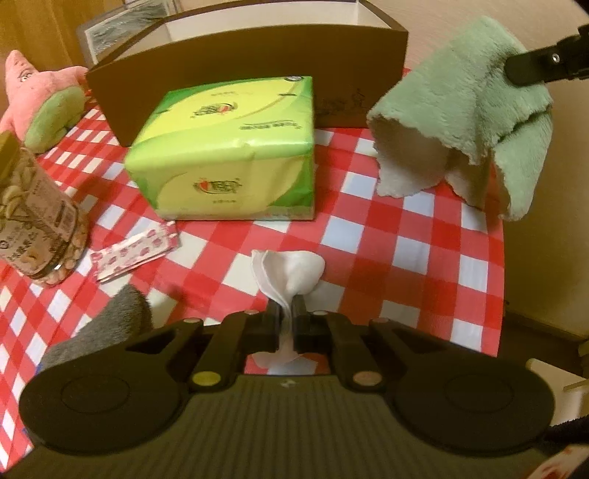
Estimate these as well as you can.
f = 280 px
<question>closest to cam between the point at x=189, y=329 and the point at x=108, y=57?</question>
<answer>Should be the point at x=189, y=329.</answer>
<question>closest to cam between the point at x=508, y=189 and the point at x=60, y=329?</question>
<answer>Should be the point at x=508, y=189.</answer>
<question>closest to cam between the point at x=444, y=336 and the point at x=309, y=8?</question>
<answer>Should be the point at x=444, y=336.</answer>
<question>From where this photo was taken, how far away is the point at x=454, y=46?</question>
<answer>The camera is 11.1 centimetres from the point at x=454, y=46.</answer>
